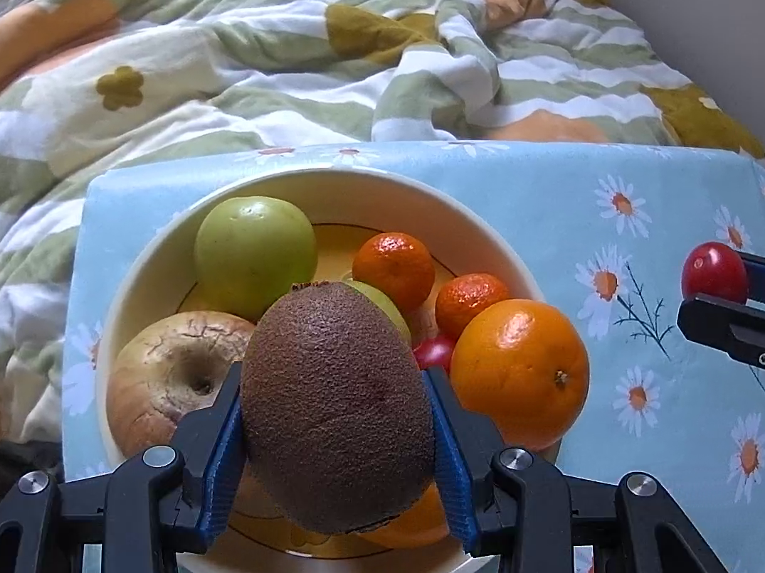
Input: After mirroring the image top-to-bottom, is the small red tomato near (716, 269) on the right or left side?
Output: right
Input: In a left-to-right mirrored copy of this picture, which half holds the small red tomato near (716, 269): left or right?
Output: left
